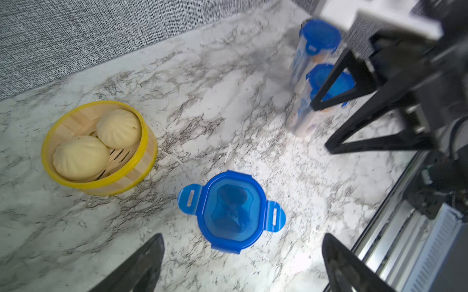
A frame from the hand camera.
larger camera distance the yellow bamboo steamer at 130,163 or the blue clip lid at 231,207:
yellow bamboo steamer
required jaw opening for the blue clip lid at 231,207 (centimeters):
8.2
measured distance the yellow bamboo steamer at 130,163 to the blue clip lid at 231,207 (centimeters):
20.0
